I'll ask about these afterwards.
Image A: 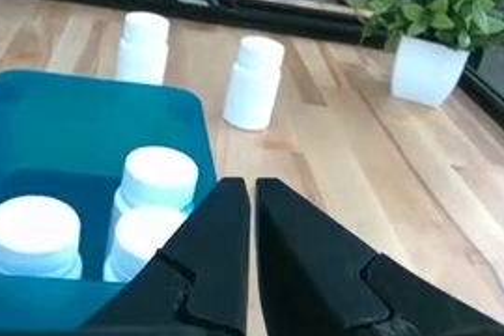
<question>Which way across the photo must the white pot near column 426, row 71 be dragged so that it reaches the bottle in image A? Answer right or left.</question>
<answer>left</answer>
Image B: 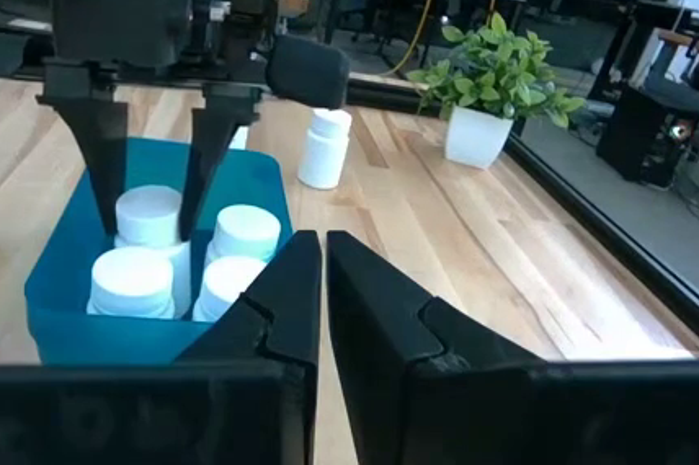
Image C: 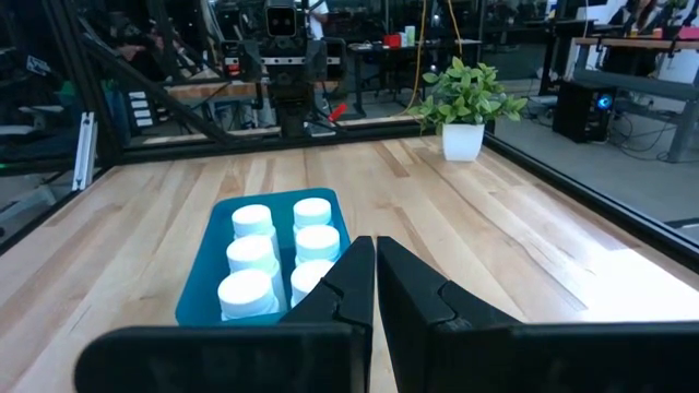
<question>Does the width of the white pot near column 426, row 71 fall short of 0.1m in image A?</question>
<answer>yes</answer>
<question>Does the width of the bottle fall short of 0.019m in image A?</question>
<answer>no</answer>
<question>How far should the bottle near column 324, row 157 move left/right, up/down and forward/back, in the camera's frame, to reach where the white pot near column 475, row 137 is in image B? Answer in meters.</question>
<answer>right by 0.177m / up by 0.024m / forward by 0.103m</answer>
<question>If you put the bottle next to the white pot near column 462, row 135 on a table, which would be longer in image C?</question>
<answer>the white pot</answer>
